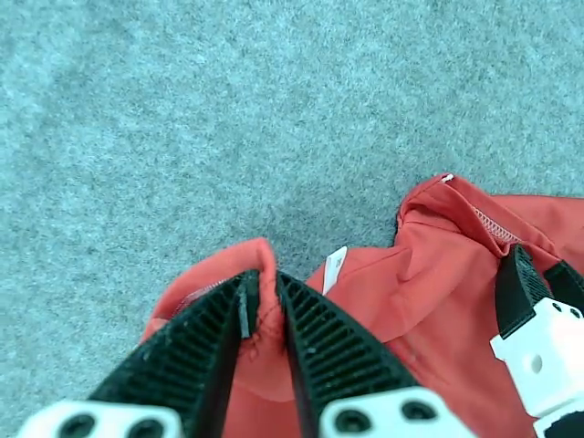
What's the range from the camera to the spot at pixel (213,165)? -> 22.2 cm
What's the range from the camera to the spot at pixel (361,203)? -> 24.2 cm
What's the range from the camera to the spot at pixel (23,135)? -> 20.1 cm
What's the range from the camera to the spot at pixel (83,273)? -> 21.2 cm
